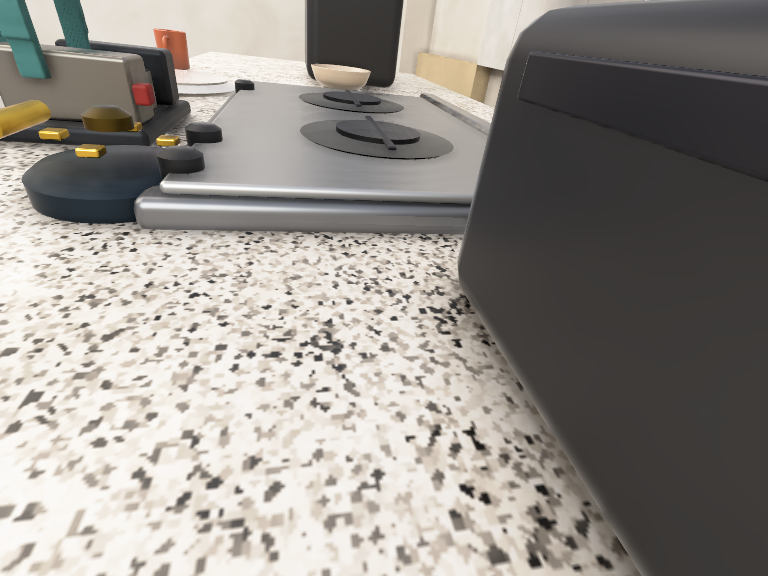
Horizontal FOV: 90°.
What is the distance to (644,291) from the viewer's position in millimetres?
117

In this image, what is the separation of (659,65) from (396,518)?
171 mm

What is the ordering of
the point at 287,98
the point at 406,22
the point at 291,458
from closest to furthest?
the point at 291,458 < the point at 287,98 < the point at 406,22

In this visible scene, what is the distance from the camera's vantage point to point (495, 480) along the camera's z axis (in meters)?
0.16

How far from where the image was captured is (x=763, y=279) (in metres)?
0.09

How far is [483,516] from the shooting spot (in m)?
0.15

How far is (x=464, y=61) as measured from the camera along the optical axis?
219.8 cm

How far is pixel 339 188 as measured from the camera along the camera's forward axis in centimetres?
32.8

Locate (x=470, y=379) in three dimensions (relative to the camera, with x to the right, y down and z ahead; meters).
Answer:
(0.047, 0.049, 0.205)

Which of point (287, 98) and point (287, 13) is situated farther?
point (287, 13)

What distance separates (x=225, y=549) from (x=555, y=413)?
0.13 meters

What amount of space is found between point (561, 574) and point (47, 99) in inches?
24.66

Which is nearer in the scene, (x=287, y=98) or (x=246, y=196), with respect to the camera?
(x=246, y=196)

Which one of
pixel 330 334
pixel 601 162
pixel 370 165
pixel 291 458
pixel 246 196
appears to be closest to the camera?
pixel 601 162

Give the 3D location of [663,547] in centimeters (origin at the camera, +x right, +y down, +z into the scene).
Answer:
(8.2, 7.6, 11.2)

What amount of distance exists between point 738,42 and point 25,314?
12.44 inches

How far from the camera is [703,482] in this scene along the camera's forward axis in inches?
3.95

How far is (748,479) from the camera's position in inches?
3.55

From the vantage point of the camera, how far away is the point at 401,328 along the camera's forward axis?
9.25 inches

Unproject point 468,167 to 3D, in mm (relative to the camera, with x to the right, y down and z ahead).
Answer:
(95, -136, 430)

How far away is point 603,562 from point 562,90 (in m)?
0.18

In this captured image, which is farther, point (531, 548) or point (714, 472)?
point (531, 548)

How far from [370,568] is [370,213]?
259 mm
